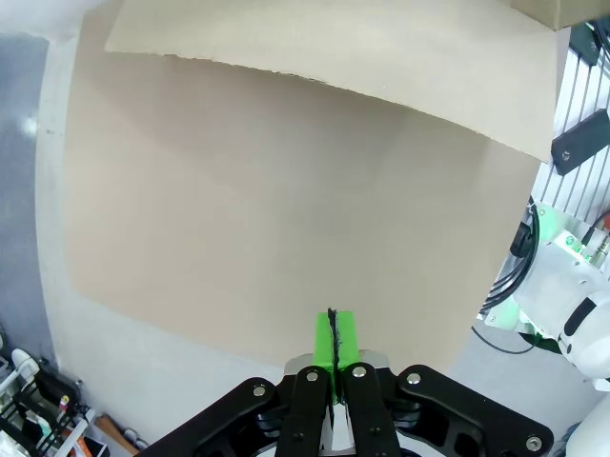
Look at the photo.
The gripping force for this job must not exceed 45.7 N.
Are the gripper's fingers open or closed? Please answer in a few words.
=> Closed or nearly closed
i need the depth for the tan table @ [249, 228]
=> 39.9 centimeters
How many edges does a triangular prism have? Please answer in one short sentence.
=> A triangular prism has nine edges.
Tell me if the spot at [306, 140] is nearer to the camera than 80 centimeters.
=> yes
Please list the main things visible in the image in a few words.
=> Gripper, cardboard, white robot arm, cables, cluttered items
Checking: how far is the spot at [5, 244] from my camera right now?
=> 159.5 centimeters
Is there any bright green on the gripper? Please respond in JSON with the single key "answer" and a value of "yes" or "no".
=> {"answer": "yes"}
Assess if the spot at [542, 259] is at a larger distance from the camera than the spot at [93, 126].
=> yes
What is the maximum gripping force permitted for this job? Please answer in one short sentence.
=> The maximum permitted gripping force is 45.7 N.
